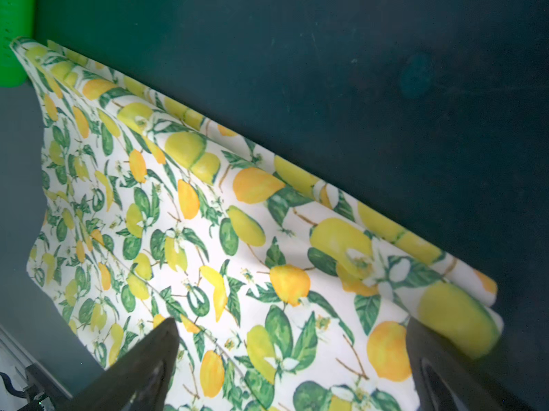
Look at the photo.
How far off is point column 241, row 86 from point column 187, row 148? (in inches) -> 1.7 in
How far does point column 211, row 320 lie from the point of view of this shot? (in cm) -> 16.3 cm
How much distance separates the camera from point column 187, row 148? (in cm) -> 13.2 cm
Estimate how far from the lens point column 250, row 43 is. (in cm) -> 12.1 cm
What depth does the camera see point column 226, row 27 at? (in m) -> 0.127 m
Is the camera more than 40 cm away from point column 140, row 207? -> No
